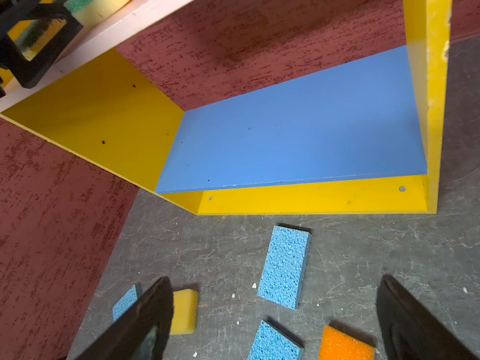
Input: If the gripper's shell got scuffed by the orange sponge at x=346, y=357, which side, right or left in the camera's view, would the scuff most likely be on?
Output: right
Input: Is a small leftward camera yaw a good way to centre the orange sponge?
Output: no
